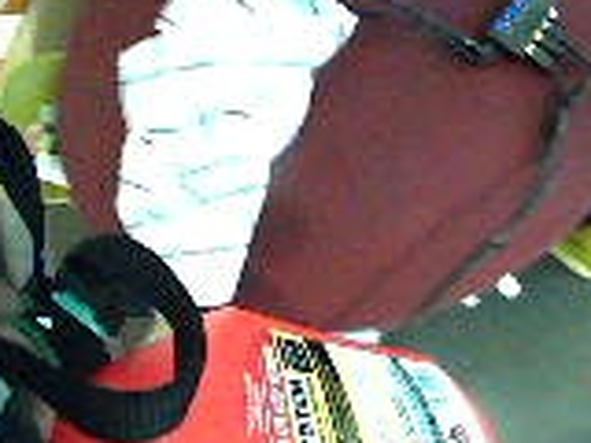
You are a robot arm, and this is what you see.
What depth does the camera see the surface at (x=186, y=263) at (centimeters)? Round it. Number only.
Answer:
32
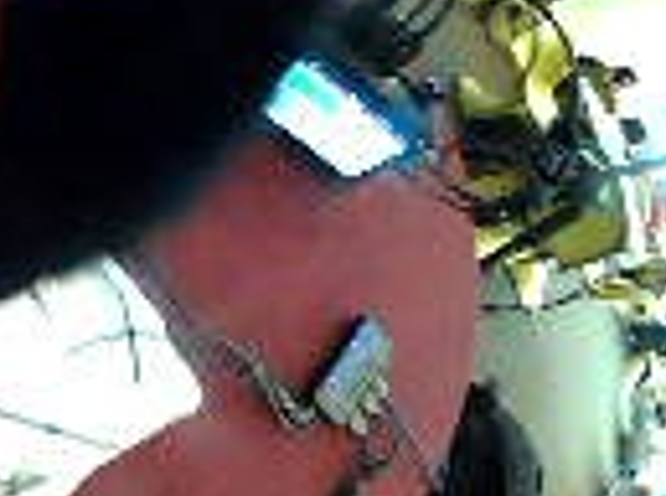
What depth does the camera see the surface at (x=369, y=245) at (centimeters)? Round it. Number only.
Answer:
38
